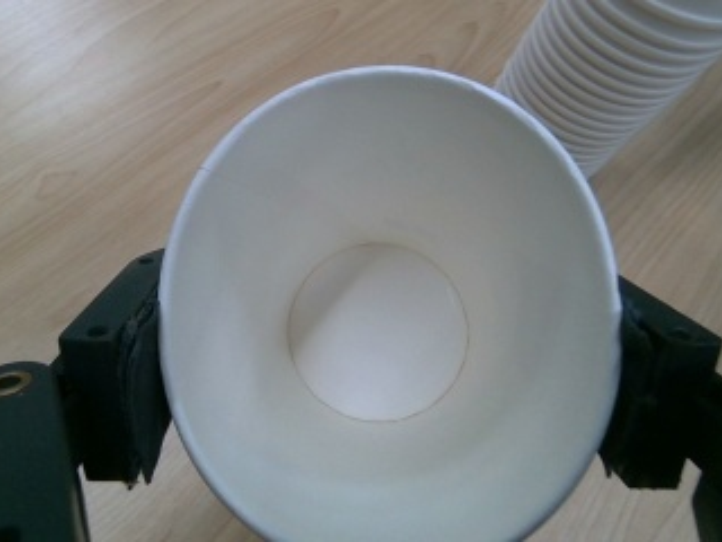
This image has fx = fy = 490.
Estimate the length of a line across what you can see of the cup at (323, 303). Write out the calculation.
Actual span ≈ 7.3 cm
Opposite edges: (161, 303), (619, 303)
Span in the image = 619 - 161 = 458 px
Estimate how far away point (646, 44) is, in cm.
18.6
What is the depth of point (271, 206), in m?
0.096
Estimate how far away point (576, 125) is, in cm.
22.5
